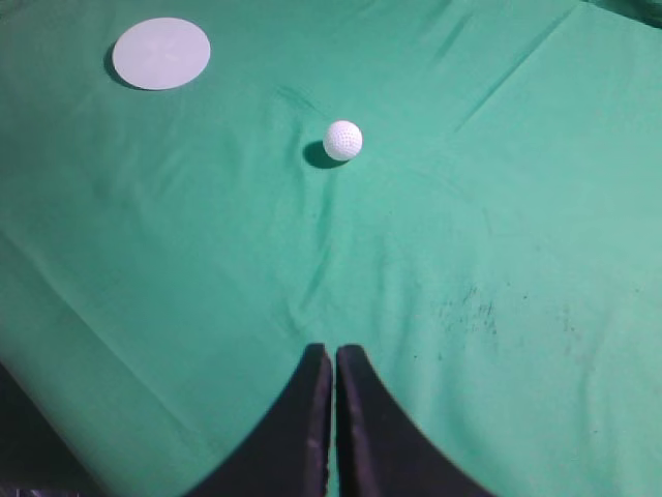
> How far from the camera would you say the spot at pixel column 170, row 104 is? (Unit: inches) Answer in a sentence.
The estimated depth of the spot at pixel column 170, row 104 from the camera is 23.6 inches.
> distance from camera to the spot at pixel column 593, row 29? (Unit: inches) Answer in a sentence.
From the viewpoint of this photo, the spot at pixel column 593, row 29 is 24.4 inches away.
> Depth to the spot at pixel column 564, row 391, please. (Unit: inches) Answer in a sentence.
Seen from the camera, the spot at pixel column 564, row 391 lies at a depth of 15.2 inches.
> Looking at this photo, what's the depth of the spot at pixel column 472, row 462? (Unit: inches) Answer in a sentence.
The spot at pixel column 472, row 462 appears at a camera distance of 14.2 inches.
> Can you tell how far the spot at pixel column 392, row 44 is from the camera? (Unit: inches) Answer in a sentence.
Measured from the camera, the spot at pixel column 392, row 44 is 25.0 inches away.
> Q: distance between the spot at pixel column 593, row 29 and the spot at pixel column 170, row 104? (Unit: inches) Answer in a sentence.
From the spot at pixel column 593, row 29 to the spot at pixel column 170, row 104 it is 20.3 inches.
